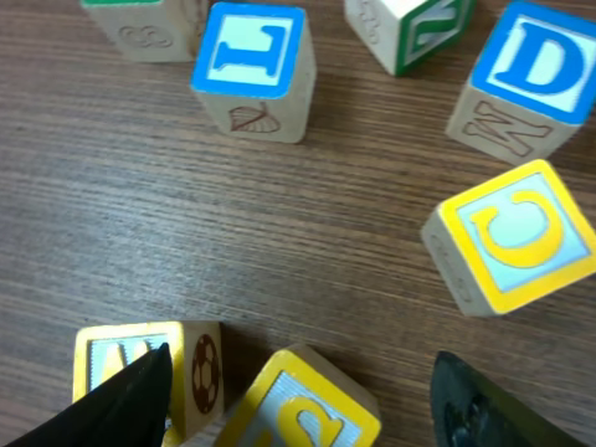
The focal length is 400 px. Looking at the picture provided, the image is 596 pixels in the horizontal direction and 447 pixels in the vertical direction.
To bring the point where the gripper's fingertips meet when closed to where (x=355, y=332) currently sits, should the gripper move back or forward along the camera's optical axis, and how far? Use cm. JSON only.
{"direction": "forward", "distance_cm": 2.9}

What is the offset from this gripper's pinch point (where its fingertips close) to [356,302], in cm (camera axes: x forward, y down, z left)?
(3.1, -1.0, -1.8)

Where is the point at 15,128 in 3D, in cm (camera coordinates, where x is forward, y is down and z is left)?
(16.1, -3.8, 11.4)

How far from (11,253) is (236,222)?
0.086 metres

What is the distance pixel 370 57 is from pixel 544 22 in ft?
0.183

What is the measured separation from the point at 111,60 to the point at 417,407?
169 millimetres

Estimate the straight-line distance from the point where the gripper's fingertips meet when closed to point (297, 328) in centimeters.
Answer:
3.2

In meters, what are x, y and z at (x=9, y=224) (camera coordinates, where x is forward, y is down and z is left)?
(0.151, 0.000, 0.109)

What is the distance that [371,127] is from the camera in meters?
0.138

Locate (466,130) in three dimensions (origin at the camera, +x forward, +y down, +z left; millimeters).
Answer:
(123, -29, -52)

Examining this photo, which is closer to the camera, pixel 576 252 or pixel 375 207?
pixel 576 252

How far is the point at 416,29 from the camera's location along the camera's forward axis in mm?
121

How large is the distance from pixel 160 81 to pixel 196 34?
23 millimetres

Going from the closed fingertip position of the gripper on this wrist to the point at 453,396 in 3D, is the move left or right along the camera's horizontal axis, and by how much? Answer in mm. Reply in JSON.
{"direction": "right", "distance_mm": 31}

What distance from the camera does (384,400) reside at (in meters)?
0.118

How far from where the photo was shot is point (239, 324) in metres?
0.129

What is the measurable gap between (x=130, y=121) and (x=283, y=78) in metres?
0.073

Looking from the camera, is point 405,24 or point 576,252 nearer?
point 576,252

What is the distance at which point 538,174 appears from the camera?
0.315ft

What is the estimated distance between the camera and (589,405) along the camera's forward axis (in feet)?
0.360

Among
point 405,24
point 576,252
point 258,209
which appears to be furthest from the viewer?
point 258,209

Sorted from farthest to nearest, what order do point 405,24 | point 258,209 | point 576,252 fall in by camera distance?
point 258,209
point 405,24
point 576,252

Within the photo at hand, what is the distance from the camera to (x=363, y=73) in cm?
14.3

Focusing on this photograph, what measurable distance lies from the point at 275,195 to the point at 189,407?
70 mm

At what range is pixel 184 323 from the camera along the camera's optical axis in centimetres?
10.5

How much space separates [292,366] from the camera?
95mm
